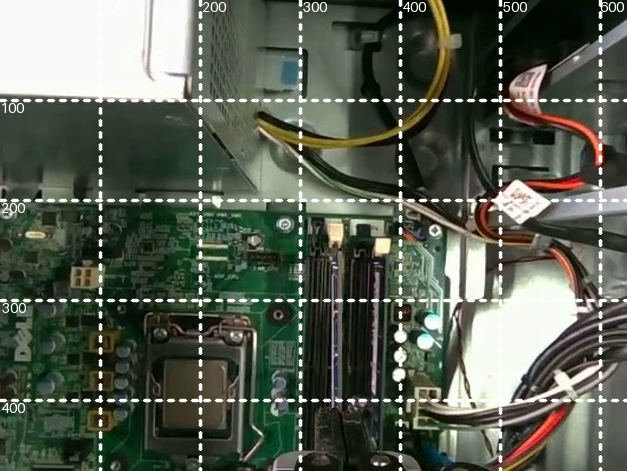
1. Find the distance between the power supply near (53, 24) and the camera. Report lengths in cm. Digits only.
8.4
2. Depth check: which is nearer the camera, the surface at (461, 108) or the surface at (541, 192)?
surface at (541, 192)
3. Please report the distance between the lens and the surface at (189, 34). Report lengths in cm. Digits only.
8.6
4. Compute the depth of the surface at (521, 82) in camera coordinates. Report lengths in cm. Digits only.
17.5
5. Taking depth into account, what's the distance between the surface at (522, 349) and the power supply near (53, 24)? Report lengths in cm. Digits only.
24.3
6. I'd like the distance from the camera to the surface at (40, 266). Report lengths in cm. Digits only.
22.2
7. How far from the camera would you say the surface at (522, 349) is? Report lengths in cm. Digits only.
24.3
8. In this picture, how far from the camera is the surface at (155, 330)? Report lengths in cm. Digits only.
22.1
